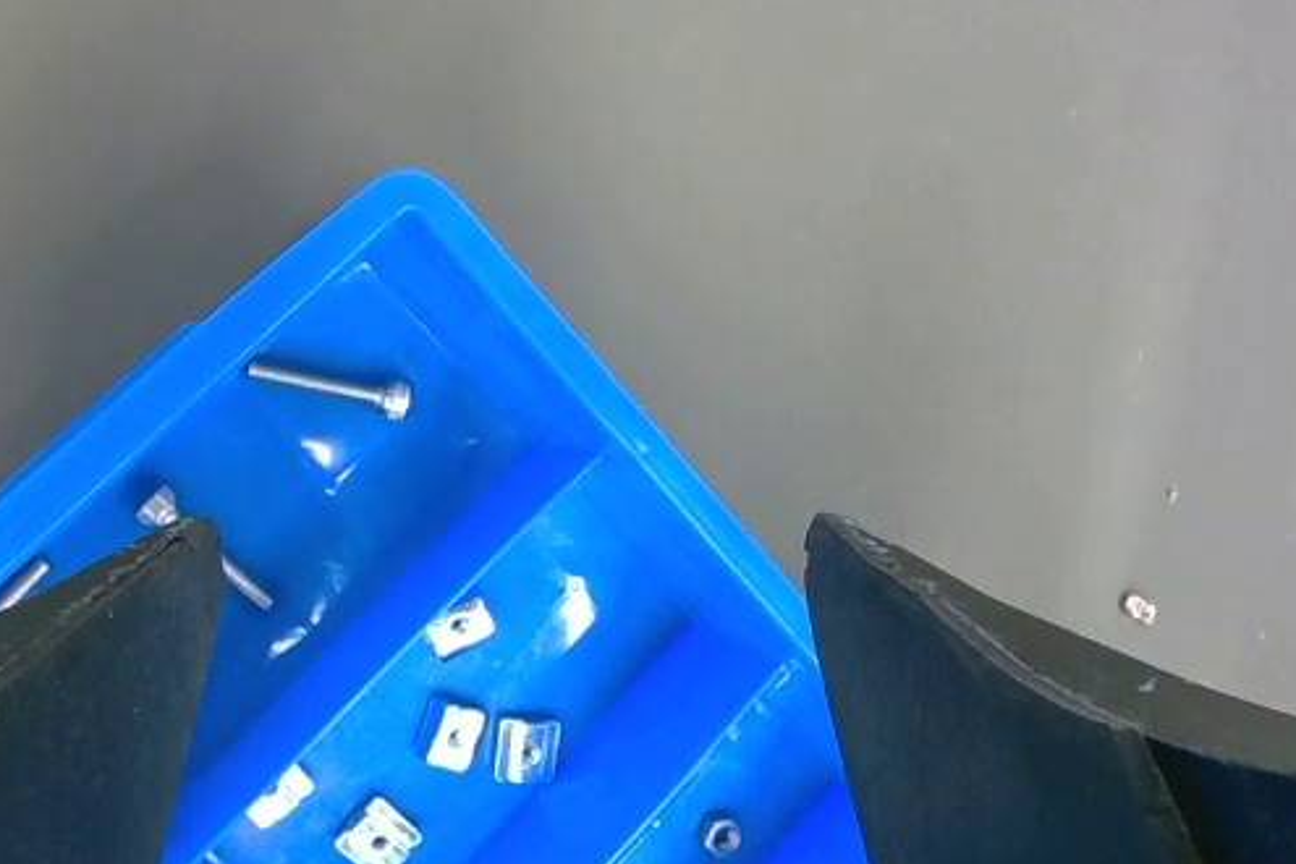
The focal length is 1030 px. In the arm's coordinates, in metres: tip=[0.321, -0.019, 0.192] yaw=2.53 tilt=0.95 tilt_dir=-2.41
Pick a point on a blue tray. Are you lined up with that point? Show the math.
Blue tray: at (527, 498)
Spot straight below the gripper: (351, 496)
Error right in the picture ≈ 0.044 m
Error up in the picture ≈ -0.001 m
Picture right, in the arm's axes = (cos(yaw), sin(yaw)) = (cos(2.53), sin(2.53)) = (-0.819, 0.574)
Picture up, in the arm's axes = (-sin(yaw), cos(yaw)) = (-0.574, -0.819)
Move = error right · picture right + error up · picture up = 0.044 · (-0.819, 0.574) + (-0.001) · (-0.574, -0.819) = (-0.035, 0.026) m
Goal = tip + move = (0.321, -0.019) + (-0.035, 0.026) = (0.286, 0.007) m
Length of the move = √((-0.035)² + 0.026²) = 0.044 m
Lined up (within 0.02 m)? 0.044 ≥ 0.02, so no
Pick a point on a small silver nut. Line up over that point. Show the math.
Small silver nut: at (718, 833)
Spot straight below the gripper: (351, 496)
Error right in the picture ≈ 0.125 m
Error up in the picture ≈ -0.117 m
Picture right, in the arm's axes = (cos(yaw), sin(yaw)) = (cos(2.53), sin(2.53)) = (-0.819, 0.574)
Picture up, in the arm's axes = (-sin(yaw), cos(yaw)) = (-0.574, -0.819)
Move = error right · picture right + error up · picture up = 0.125 · (-0.819, 0.574) + (-0.117) · (-0.574, -0.819) = (-0.035, 0.168) m
Goal = tip + move = (0.321, -0.019) + (-0.035, 0.168) = (0.286, 0.149) m
Length of the move = √((-0.035)² + 0.168²) = 0.172 m
Already lined up (within 0.02 m)? 0.172 ≥ 0.02, so no
